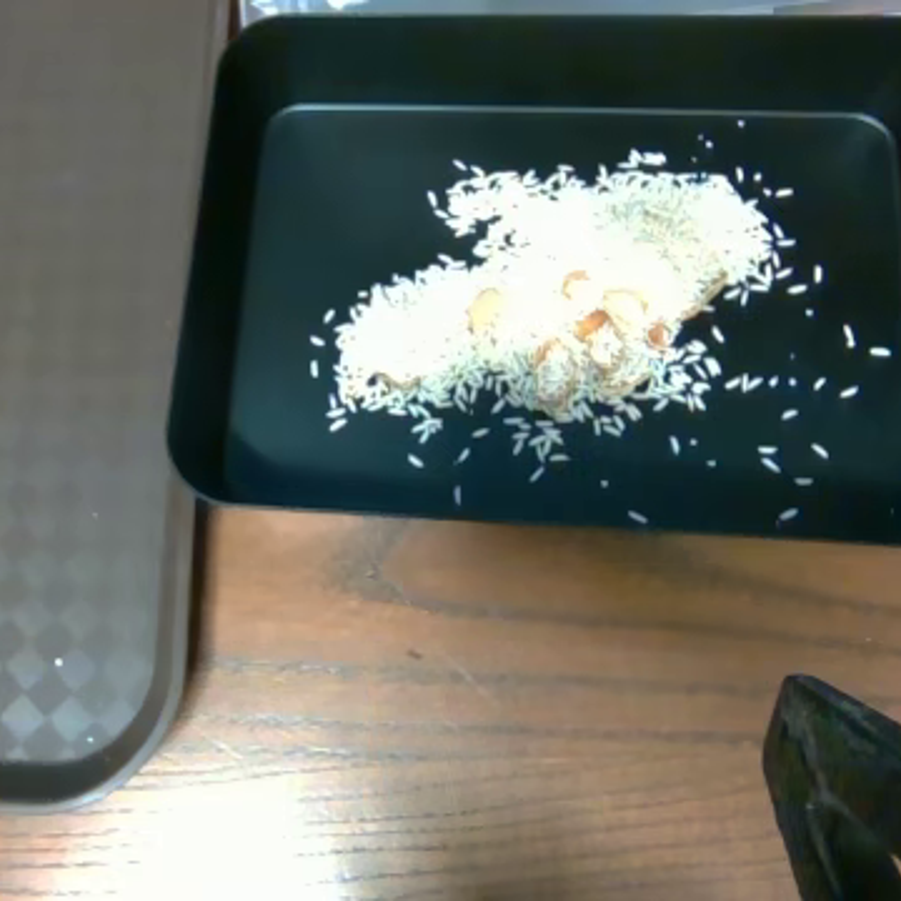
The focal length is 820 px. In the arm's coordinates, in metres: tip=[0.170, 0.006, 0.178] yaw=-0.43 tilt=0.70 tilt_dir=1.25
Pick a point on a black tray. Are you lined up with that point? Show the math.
Black tray: pixel (844, 103)
Where the gripper would land, going straight down: (406, 698)
Offset right in the image ≈ 0.171 m
Offset up in the image ≈ 0.222 m
Image right, in the arm's axes = (cos(yaw), sin(yaw)) = (cos(-0.43), sin(-0.43)) = (0.909, -0.417)
Image up, in the arm's axes = (-sin(yaw), cos(yaw)) = (0.417, 0.909)
Move = offset right × image right + offset up × image up = 0.171 × (0.909, -0.417) + 0.222 × (0.417, 0.909) = (0.248, 0.130) m
Target = tip + move = (0.170, 0.006) + (0.248, 0.130) = (0.418, 0.136) m
Distance to move = √(0.248² + 0.130²) = 0.280 m
Lined up (within 0.02 m)? 0.280 ≥ 0.02, so no
